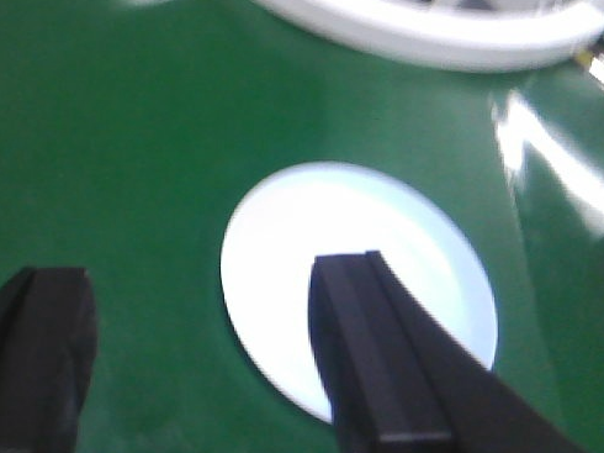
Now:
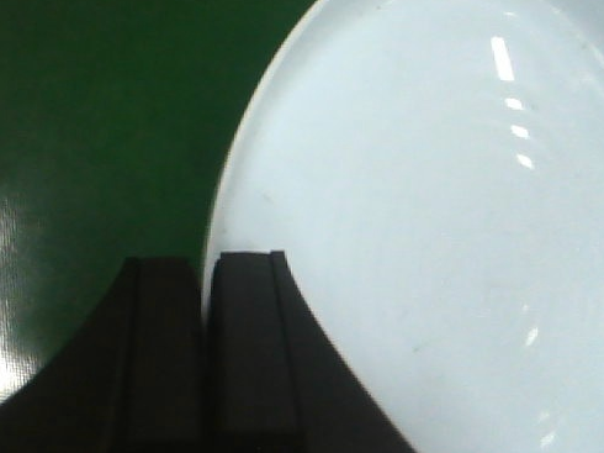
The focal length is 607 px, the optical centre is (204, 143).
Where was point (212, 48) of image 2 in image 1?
[269, 129]
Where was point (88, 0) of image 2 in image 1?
[205, 100]
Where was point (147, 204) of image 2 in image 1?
[230, 195]
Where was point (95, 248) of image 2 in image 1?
[201, 212]
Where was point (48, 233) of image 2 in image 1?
[178, 201]
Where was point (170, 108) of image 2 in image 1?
[245, 153]
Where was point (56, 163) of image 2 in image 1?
[184, 170]
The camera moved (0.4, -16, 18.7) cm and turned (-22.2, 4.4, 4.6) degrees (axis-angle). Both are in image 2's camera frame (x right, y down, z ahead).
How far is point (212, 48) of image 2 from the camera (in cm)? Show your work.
In image 1: (269, 129)
Lens distortion: small
Without the rotation = (269, 129) rotated by (22.2, -4.4, -4.6) degrees = (214, -124)
Parallax in y = -124 - 48 = -172 px
Pixels from centre = -124 - 143 = -267 px
Depth = (focal length * move down - pixels from centre * move ahead) / parallax = (607 * (-16) - (-267) * 18.7) / (-172) = (-9712 - (-4992.9)) / (-172) = -4719.1 / (-172) = 27.4 cm
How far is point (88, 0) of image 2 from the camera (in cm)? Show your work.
In image 1: (205, 100)
Lens distortion: small
Without the rotation = (205, 100) rotated by (22.2, -4.4, -4.6) degrees = (141, -155)
Parallax in y = -155 - 0 = -155 px
Pixels from centre = -155 - 143 = -298 px
Depth = (focal length * move down - pixels from centre * move ahead) / parallax = (607 * (-16) - (-298) * 18.7) / (-155) = (-9712 - (-5572.6)) / (-155) = -4139.4 / (-155) = 26.7 cm
